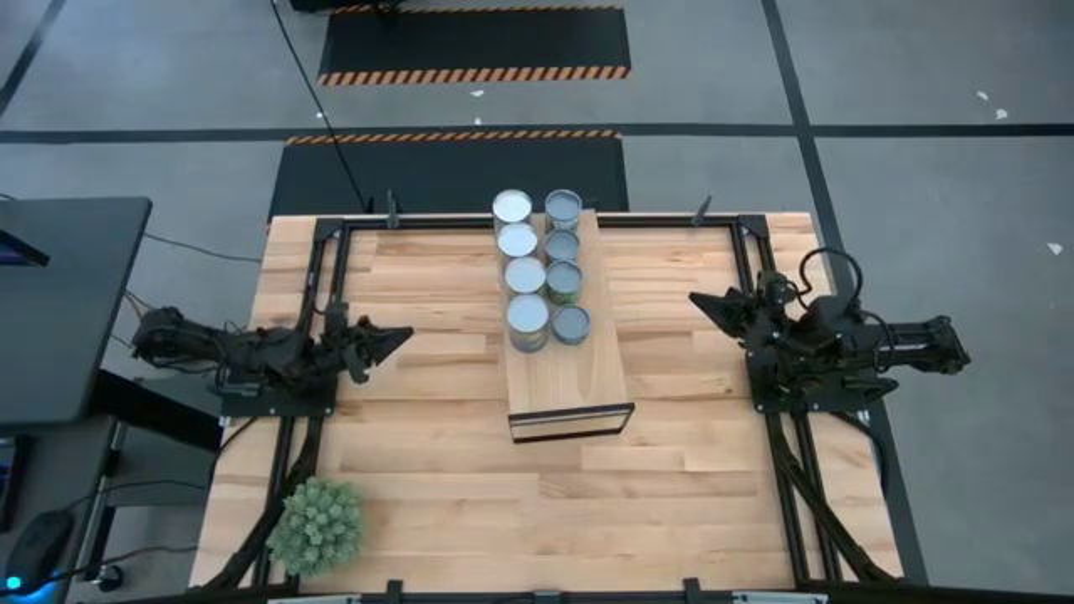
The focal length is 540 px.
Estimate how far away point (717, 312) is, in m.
0.831
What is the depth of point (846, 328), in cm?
74.4
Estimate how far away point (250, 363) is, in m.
0.847
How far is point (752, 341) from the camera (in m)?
0.756
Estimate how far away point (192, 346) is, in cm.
86.6
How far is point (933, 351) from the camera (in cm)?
86.9
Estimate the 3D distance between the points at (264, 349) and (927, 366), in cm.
108.4
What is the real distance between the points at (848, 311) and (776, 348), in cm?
11.6
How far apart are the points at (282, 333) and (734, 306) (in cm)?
67.6
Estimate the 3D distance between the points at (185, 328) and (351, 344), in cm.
30.8
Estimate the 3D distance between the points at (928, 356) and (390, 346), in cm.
91.0
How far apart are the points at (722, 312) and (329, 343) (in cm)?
61.6
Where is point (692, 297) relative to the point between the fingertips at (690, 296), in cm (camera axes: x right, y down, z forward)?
0.1, 0.3, -0.5
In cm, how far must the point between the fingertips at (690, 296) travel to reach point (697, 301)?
1.4
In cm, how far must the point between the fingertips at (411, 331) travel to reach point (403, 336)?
1.7
